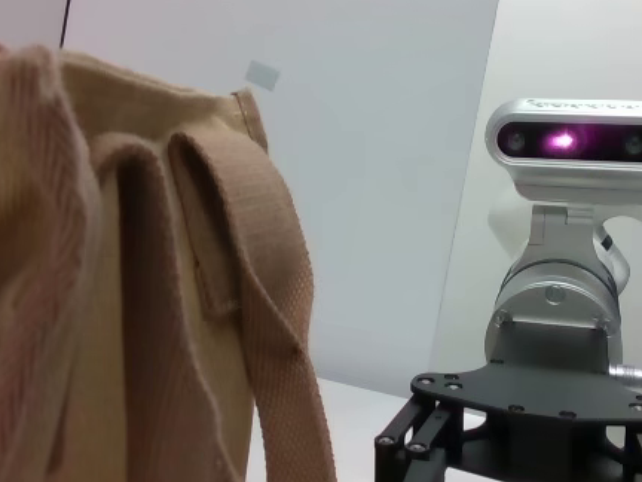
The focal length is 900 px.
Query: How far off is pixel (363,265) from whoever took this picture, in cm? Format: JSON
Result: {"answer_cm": 84.4}
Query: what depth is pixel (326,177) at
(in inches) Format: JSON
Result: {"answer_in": 33.1}
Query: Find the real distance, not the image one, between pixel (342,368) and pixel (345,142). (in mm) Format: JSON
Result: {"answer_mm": 213}
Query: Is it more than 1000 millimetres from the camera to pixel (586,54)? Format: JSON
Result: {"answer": true}
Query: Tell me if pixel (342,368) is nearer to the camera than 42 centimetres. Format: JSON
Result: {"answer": false}
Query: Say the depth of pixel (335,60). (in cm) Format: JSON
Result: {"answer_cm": 82.8}
